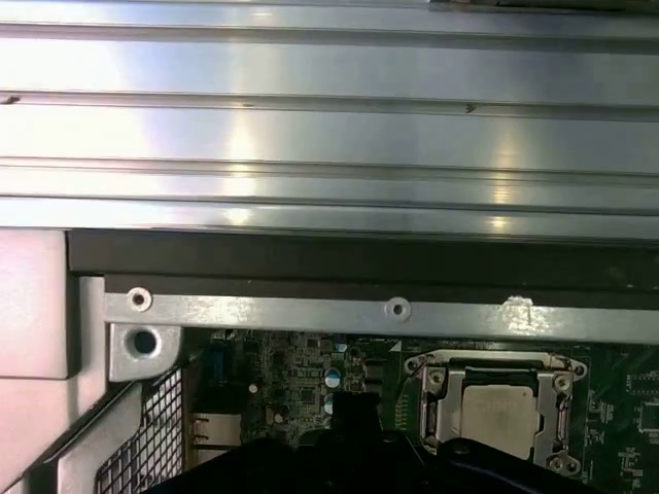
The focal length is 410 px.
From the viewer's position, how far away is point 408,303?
0.078 meters

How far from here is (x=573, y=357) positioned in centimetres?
22.9

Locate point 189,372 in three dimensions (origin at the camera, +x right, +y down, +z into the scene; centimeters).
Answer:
(-6.8, 6.0, 20.3)

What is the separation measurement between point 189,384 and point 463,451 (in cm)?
14.5

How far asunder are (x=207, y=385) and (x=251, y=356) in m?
0.028

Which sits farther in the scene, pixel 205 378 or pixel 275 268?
pixel 205 378

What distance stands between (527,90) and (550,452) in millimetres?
210

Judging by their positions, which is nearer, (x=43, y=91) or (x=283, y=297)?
(x=283, y=297)

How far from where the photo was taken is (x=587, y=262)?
0.250ft

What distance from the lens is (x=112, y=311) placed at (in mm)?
79

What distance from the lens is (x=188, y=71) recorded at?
0.795ft

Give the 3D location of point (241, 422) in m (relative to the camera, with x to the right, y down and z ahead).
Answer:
(-0.044, 0.087, 0.207)

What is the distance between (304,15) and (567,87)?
0.164 meters

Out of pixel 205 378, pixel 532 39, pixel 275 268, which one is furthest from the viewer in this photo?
pixel 532 39

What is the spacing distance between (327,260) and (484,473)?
65 mm

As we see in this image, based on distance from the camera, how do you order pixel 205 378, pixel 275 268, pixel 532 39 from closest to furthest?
pixel 275 268 → pixel 205 378 → pixel 532 39

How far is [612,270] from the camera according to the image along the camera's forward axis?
0.076 metres

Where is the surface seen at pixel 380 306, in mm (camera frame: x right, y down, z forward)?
(10, 10, 78)

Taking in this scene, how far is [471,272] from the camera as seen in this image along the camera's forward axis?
0.077m

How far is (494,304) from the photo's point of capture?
0.255 feet

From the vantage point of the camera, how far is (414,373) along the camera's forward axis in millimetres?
229

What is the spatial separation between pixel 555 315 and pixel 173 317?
74mm
